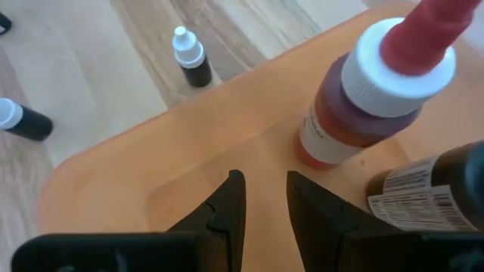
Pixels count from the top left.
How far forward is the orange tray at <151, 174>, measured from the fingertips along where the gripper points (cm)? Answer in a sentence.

For the fingertips to be even with the orange tray at <151, 174>, the arm must advance 5cm.

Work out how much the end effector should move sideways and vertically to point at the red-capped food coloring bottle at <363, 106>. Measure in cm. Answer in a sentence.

To line the gripper up with the red-capped food coloring bottle at <363, 106>, it should move 3cm right and 4cm up.

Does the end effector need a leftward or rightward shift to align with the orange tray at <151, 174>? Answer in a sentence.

To line up with the orange tray at <151, 174>, the gripper must shift left.

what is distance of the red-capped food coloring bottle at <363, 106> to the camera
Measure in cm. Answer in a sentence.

Seen from the camera, the red-capped food coloring bottle at <363, 106> lies at a depth of 8cm.

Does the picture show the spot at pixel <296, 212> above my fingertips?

No.

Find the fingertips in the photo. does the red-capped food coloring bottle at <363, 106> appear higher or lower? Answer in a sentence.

The red-capped food coloring bottle at <363, 106> is higher in the photo.

